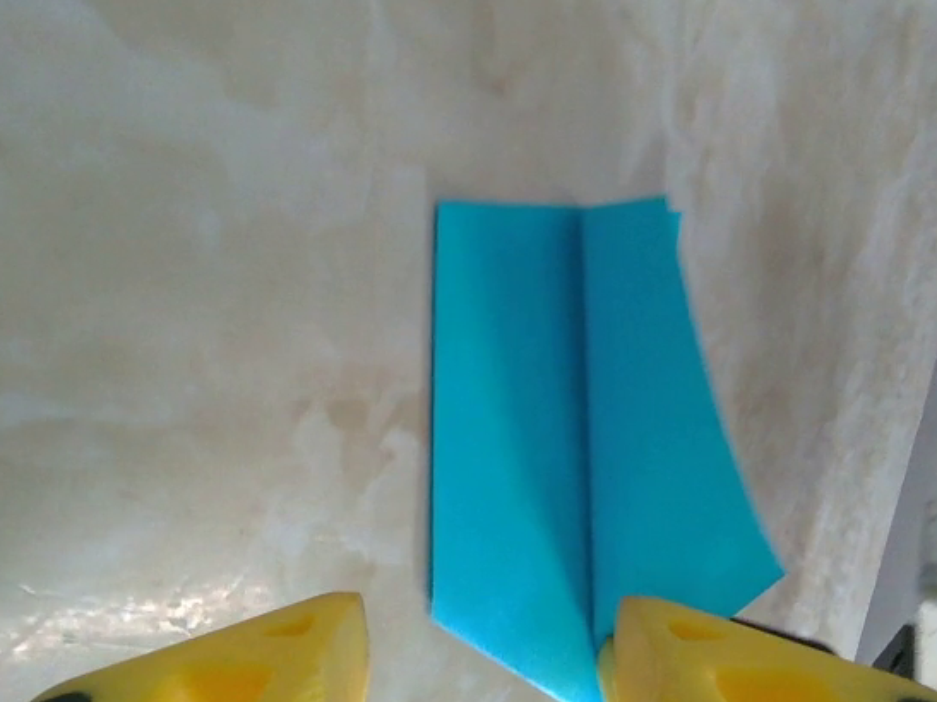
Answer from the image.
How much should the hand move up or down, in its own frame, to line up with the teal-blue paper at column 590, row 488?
4.6 cm down
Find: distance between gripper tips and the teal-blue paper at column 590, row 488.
Roughly 11.4 cm
